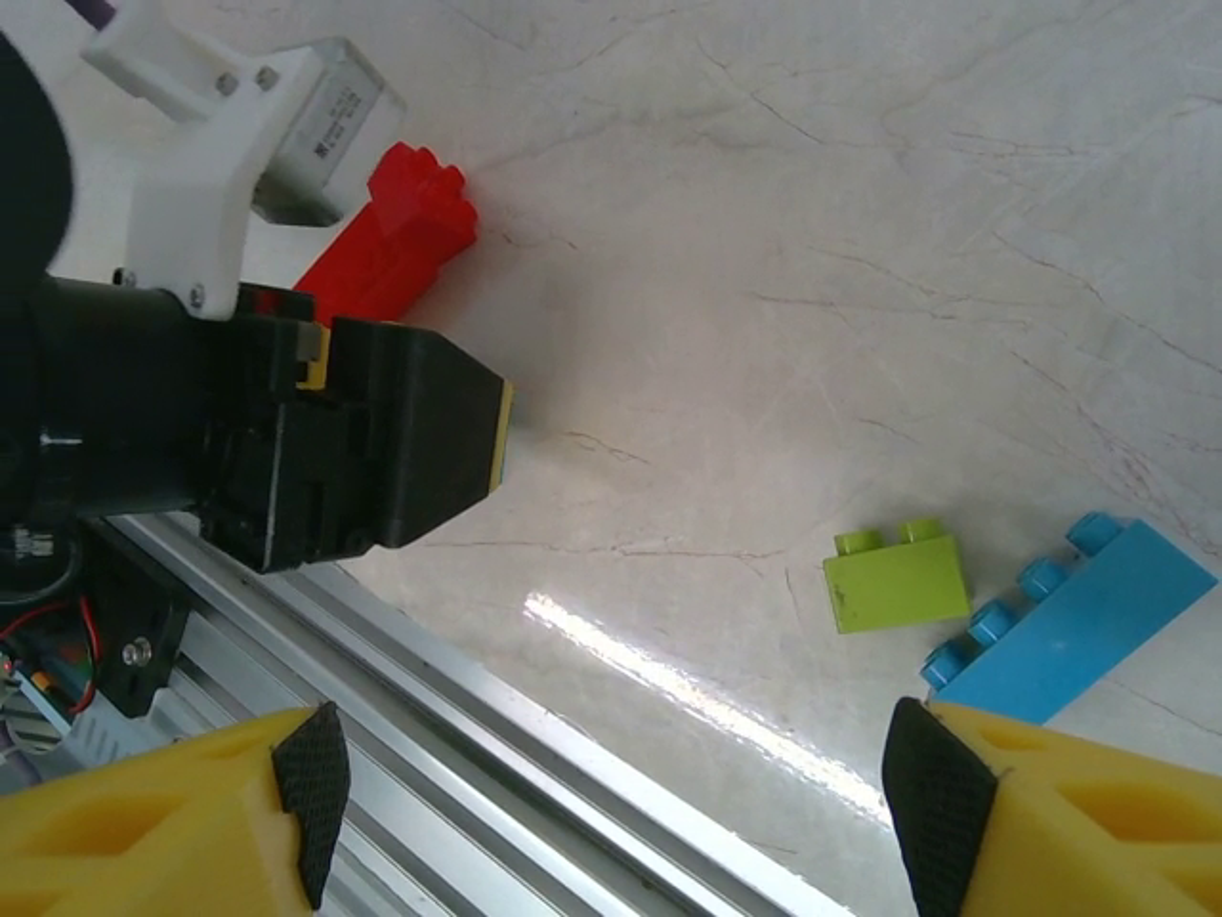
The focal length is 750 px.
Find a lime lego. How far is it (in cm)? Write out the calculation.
Position in the image: (898, 579)
Edge pixels: (829, 589), (960, 564)
Apparent size = √((960 − 829)² + (589 − 564)²) = 133 px
Real size ≈ 3.1 cm
Depth = focal length × real size ÷ apparent size = 750 × 3.1 ÷ 133 = 17.5 cm
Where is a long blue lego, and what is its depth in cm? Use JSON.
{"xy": [1070, 621], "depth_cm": 16.6}
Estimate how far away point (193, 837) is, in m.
0.06
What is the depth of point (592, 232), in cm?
26.3
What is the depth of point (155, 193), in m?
0.18
